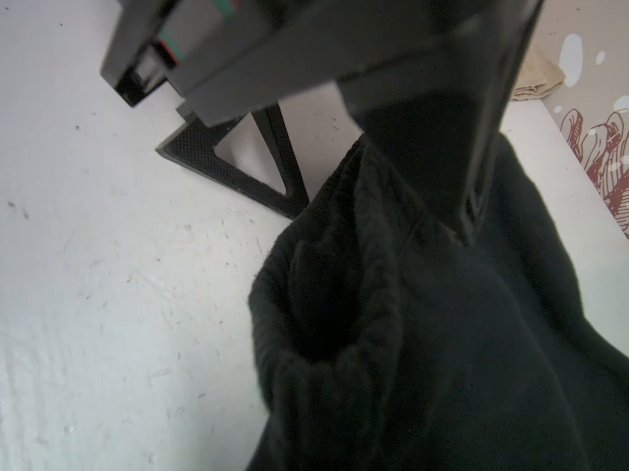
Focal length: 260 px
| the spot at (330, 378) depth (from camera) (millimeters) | 85 |
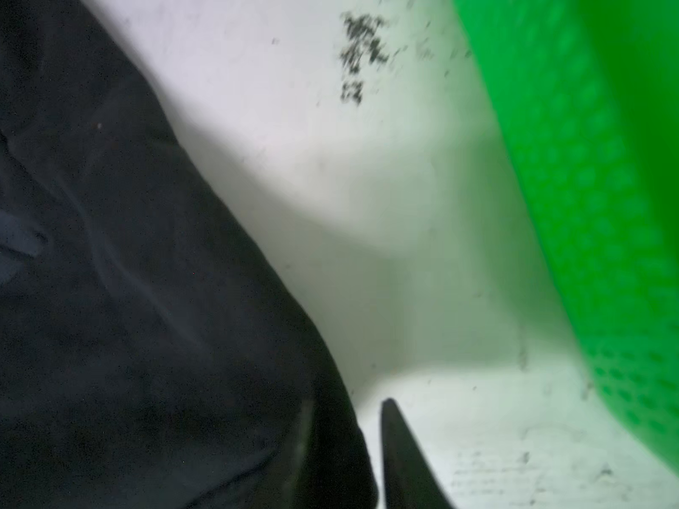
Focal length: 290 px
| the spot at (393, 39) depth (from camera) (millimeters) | 145 |
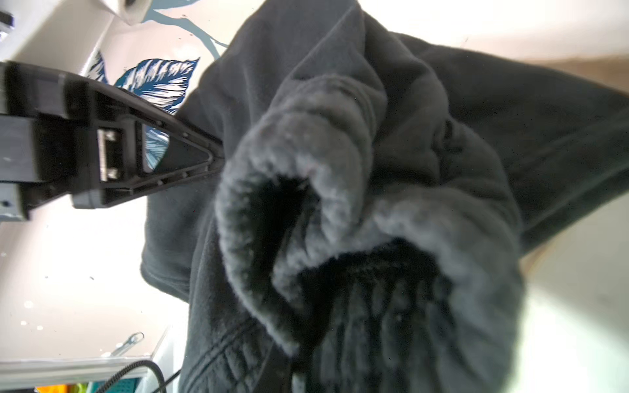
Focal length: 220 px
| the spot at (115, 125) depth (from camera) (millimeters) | 131 |
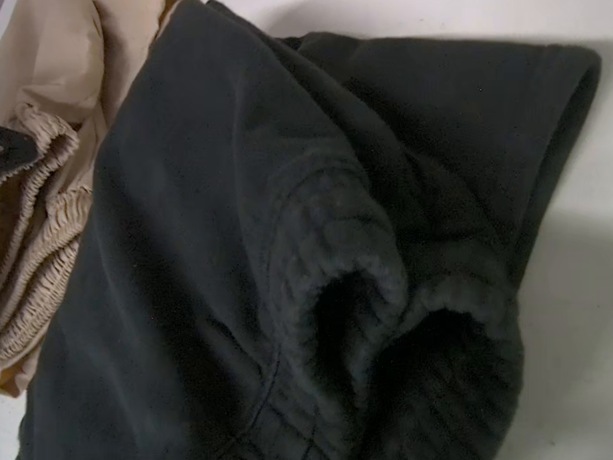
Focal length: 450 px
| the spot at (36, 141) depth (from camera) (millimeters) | 328 |
